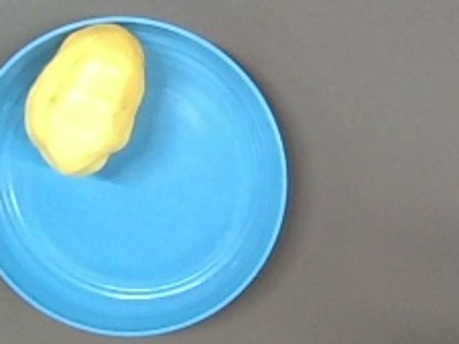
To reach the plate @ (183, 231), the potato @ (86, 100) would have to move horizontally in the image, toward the right.
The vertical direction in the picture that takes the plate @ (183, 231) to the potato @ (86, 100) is up.
